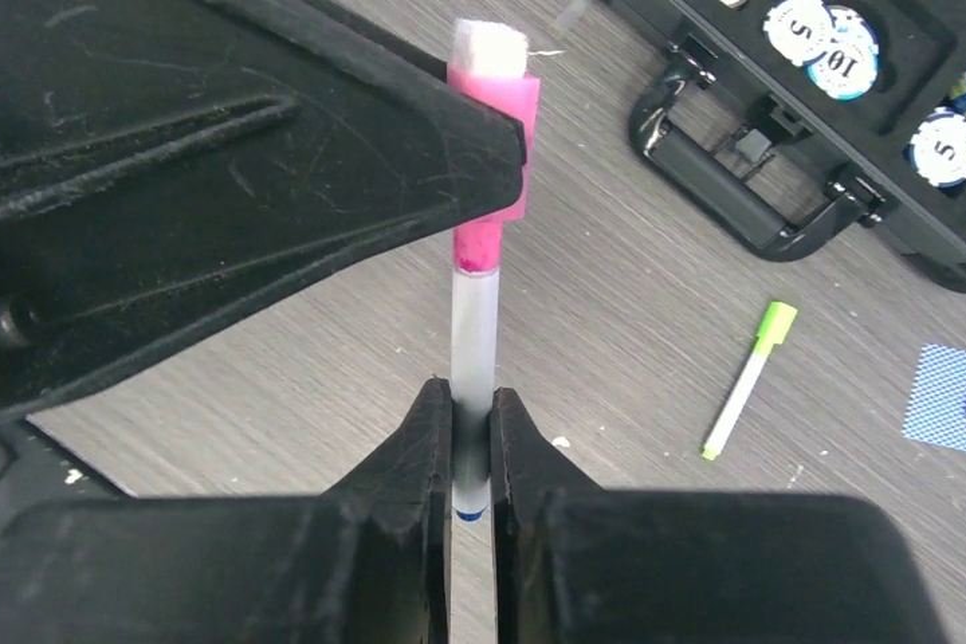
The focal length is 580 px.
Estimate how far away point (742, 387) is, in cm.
35.9
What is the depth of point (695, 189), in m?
0.342
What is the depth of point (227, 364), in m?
0.356
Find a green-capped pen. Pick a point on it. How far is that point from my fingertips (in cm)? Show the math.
Where the fingertips would meet: pixel (473, 399), depth ≈ 14.9 cm
Green-capped pen: pixel (782, 314), depth ≈ 35.3 cm
Forward = object depth − fingertip depth = 35.3 − 14.9 = 20.4 cm
Right of the fingertips ≈ 18.5 cm
Down from the fingertips ≈ -2.7 cm
Straight-line distance = √(forward² + right² + down²) = √(20.4² + 18.5² + (-2.7)²) = 27.7 cm
